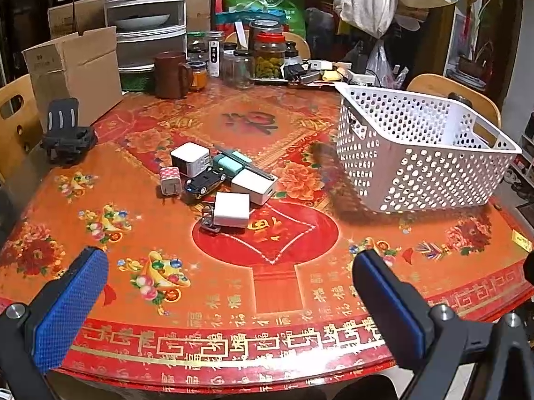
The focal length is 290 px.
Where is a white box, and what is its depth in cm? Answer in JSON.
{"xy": [231, 208], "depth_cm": 34.6}
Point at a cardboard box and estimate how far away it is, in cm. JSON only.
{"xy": [78, 66], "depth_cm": 51.6}
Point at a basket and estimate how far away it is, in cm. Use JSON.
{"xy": [408, 151], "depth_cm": 28.7}
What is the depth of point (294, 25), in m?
1.24
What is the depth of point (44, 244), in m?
0.32
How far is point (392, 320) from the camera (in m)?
0.07
